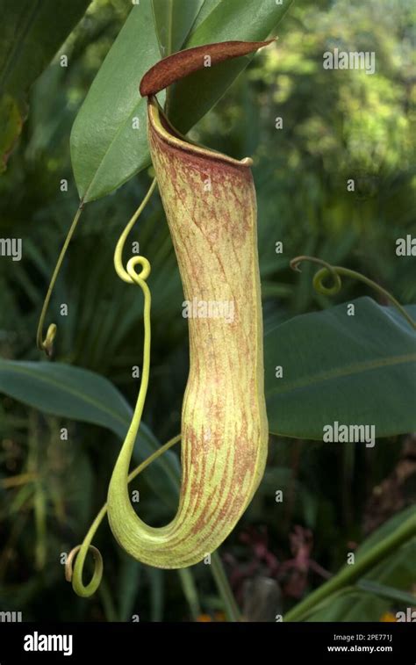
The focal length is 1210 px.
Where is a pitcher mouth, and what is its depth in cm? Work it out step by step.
Position in the image: (184, 141)
Edges: (147, 114), (248, 168)
Size in pixels = √((248 − 147)² + (168 − 114)²) = 115 px
Physical size ≈ 4.0 cm
Distance = focal length × physical size ÷ size in pixels = 1210 × 4.0 ÷ 115 = 42.1 cm
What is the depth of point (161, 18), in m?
0.437
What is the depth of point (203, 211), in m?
0.422
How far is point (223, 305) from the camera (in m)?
0.419
